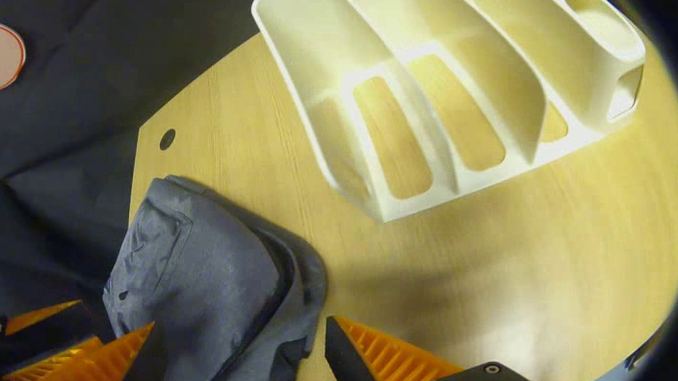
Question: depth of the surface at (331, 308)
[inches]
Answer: 11.8

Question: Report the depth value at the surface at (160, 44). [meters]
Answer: 0.449

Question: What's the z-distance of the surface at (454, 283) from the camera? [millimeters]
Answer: 258

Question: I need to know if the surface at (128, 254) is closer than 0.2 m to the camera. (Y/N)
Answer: N

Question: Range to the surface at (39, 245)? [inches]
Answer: 20.4

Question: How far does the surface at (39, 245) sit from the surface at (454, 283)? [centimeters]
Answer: 93.4

